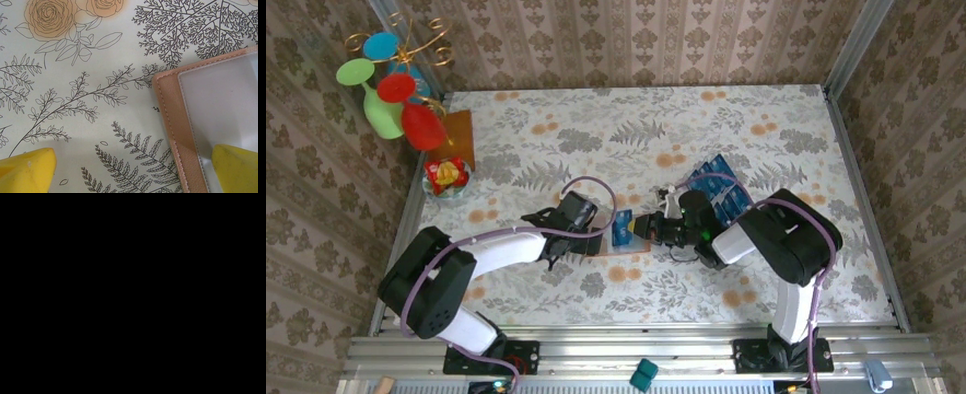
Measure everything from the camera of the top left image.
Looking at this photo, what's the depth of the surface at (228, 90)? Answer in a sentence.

It's 0.096 m away.

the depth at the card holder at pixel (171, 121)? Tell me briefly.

Close to 0.100 m.

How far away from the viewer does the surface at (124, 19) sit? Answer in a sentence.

Its depth is about 0.109 m.

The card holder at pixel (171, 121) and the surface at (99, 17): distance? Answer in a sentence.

I get 0.087 m.

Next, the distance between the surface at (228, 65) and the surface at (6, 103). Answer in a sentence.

It comes to 0.156 m.

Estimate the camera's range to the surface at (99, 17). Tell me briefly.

Roughly 0.110 m from the viewpoint.

